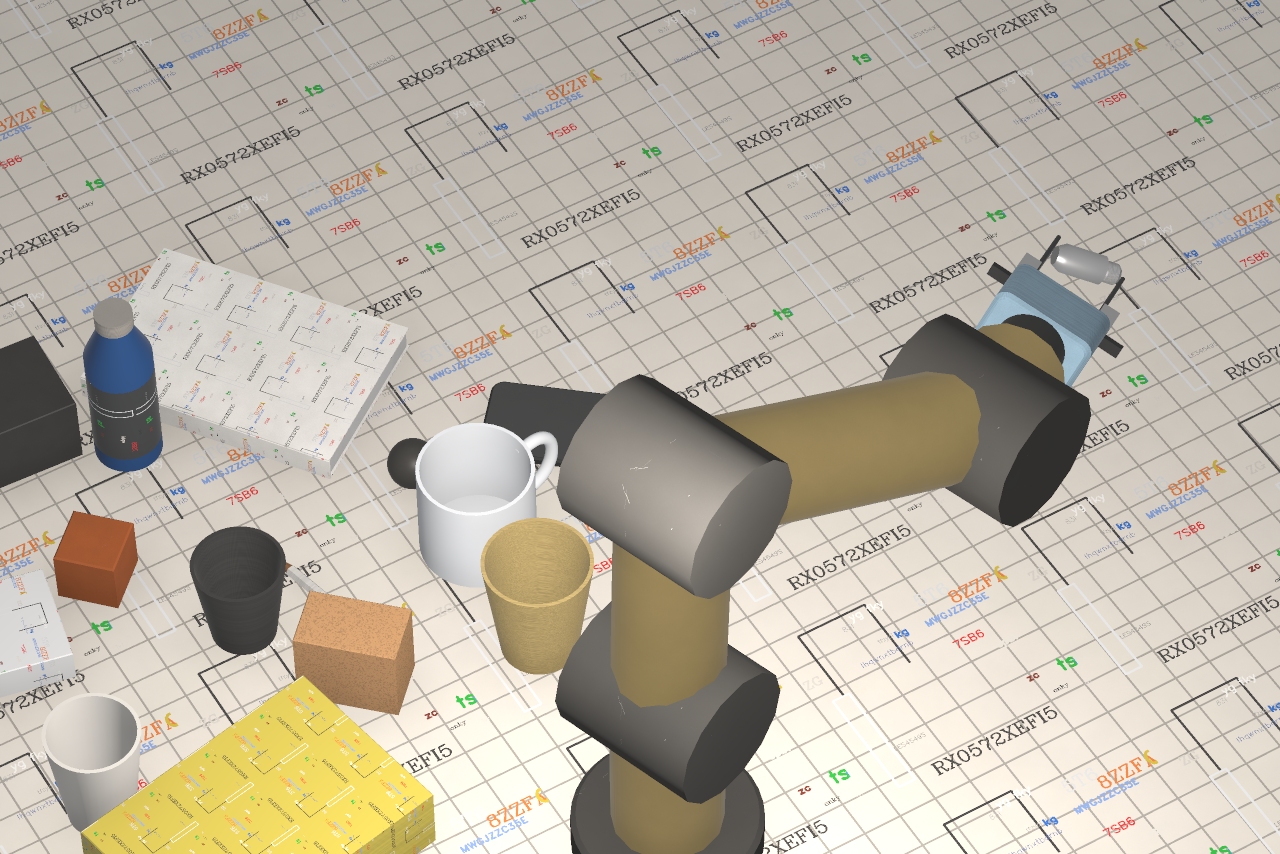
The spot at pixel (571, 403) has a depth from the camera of 4.2 m.
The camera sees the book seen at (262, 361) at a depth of 4.2 m.
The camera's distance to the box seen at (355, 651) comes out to 4.0 m.
